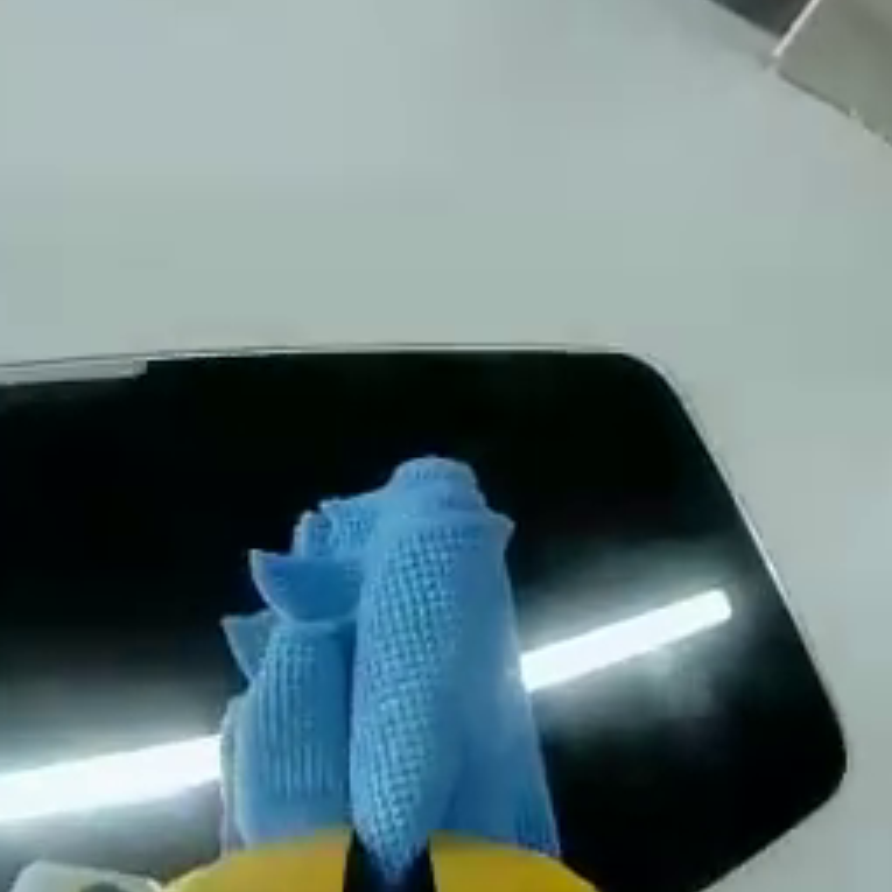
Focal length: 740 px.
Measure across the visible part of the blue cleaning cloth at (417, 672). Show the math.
Actual size ≈ 5.3 cm
Opposite edges: (235, 701), (519, 657)
Size in the image = sqrt((519 - 235)^2 + (701 - 657)^2) = 287 px
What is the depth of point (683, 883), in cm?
15.4
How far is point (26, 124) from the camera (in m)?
0.208
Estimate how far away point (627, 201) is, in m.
0.325
